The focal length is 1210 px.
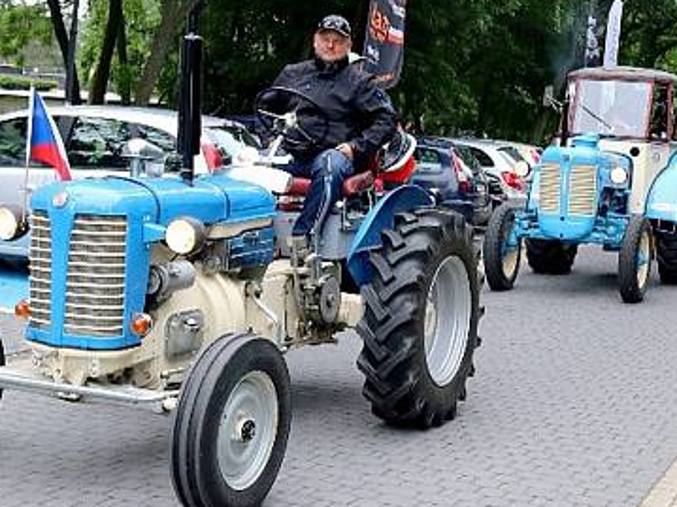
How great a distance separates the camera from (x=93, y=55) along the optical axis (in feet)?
114

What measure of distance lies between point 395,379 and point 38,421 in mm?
2054

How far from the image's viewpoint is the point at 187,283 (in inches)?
222

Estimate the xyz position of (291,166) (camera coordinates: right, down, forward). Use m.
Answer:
(-0.27, -0.51, 7.16)

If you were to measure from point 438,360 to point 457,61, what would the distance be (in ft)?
61.1

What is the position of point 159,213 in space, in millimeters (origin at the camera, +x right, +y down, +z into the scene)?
(-795, -180, 5529)

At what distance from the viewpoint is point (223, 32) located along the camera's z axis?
82.2ft

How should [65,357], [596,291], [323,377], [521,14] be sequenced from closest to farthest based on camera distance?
[65,357]
[323,377]
[596,291]
[521,14]

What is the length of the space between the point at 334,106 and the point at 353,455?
6.44ft

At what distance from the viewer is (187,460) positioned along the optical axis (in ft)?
16.6

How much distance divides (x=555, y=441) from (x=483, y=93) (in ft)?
89.4

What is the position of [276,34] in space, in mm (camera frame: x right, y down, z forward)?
(-1243, -4396, 24425)

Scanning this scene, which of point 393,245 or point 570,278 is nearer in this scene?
point 393,245

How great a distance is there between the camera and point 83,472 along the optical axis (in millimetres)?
6179

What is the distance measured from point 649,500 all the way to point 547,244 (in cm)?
948

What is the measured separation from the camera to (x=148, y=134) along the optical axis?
11.4 m

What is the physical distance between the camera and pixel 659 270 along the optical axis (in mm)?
14952

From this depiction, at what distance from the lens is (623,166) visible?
14.0 metres

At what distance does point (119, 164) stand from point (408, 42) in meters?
13.0

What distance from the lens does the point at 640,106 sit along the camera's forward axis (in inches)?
583

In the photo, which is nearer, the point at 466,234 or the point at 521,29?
the point at 466,234

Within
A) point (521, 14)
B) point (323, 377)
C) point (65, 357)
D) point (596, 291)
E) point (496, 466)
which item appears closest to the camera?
point (65, 357)

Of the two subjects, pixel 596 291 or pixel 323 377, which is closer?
pixel 323 377
